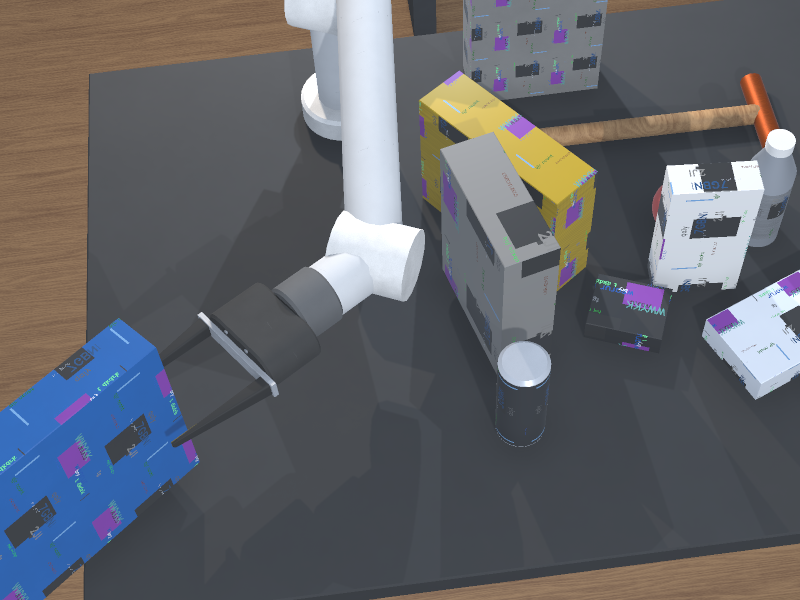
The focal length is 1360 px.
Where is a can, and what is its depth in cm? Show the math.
Location: (522, 393)
Opposite edges: (496, 392), (547, 394)
Size in pixels = sqrt((547 - 496)^2 + (394 - 392)^2) = 51 px
True size: about 5.1 cm
Distance = focal length * true size / size in pixels = 1360 * 5.1 / 51 = 136.0 cm
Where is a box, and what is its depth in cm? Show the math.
Location: (704, 225)
Opposite edges: (657, 215), (751, 233)
Size in pixels = sqrt((751 - 657)^2 + (233 - 215)^2) = 96 px
True size: about 10.2 cm
Distance = focal length * true size / size in pixels = 1360 * 10.2 / 96 = 144.5 cm
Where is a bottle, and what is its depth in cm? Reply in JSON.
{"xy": [775, 185], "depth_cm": 147.7}
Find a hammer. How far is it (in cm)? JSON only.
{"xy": [679, 122], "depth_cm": 165.0}
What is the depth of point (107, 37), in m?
3.015
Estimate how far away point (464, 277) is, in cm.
147.9
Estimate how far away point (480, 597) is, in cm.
225.2
